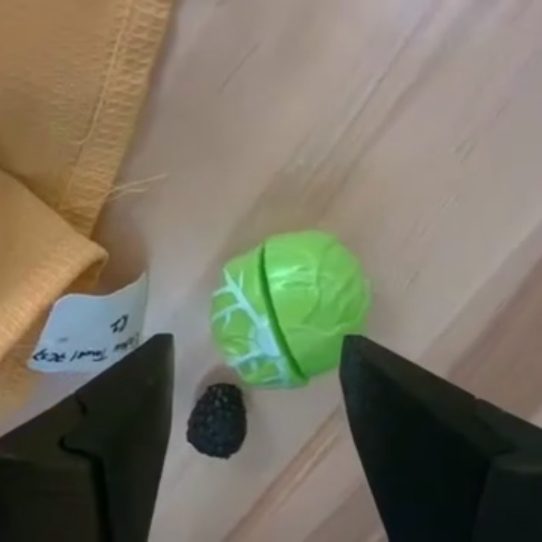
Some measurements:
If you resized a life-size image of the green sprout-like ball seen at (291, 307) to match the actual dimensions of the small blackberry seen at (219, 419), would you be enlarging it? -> no
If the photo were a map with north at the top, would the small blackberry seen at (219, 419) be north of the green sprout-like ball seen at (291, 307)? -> no
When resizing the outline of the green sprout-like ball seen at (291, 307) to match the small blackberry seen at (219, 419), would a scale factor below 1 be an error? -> no
